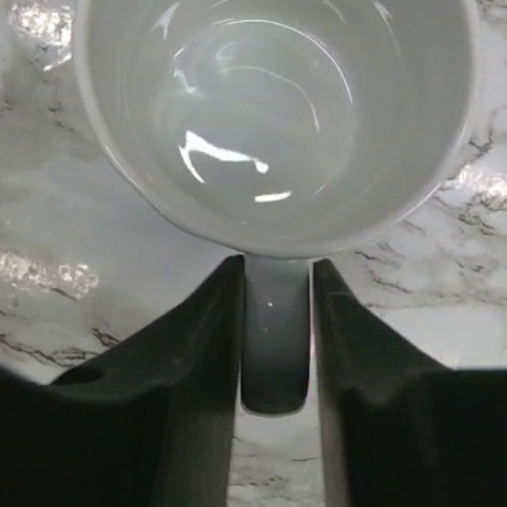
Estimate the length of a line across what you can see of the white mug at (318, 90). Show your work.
True size ~ 8.4 cm
Endpoints: (139, 190), (474, 5)
Size in the image = sqrt((474 - 139)**2 + (190 - 5)**2) = 383 px
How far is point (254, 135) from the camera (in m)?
0.149
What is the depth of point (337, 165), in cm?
15.1
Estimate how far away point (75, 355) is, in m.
0.204
